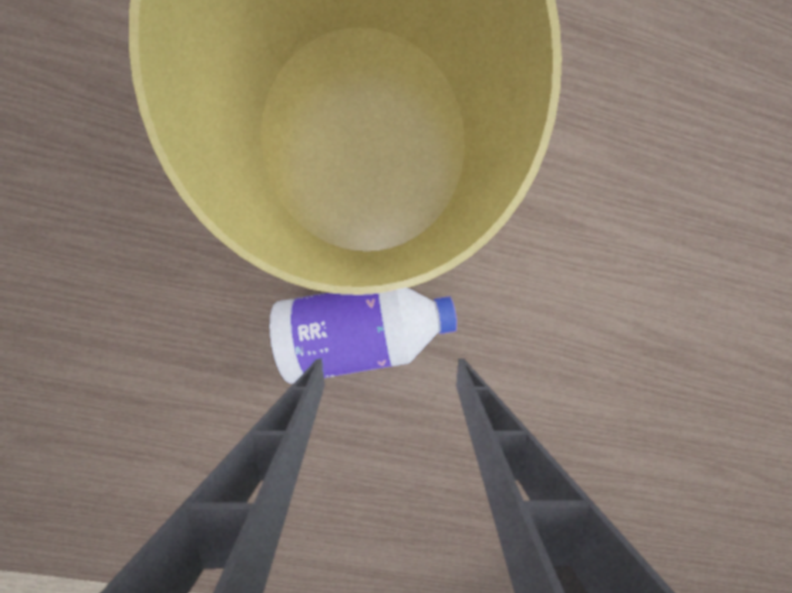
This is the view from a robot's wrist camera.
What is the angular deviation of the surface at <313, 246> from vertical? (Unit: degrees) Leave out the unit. 9
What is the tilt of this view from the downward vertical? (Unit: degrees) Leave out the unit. 11
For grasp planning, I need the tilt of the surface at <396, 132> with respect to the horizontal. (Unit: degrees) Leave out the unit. 0
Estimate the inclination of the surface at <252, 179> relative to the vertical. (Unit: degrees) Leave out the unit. 9
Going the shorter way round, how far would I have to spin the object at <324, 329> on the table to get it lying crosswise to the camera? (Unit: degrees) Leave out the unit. 9
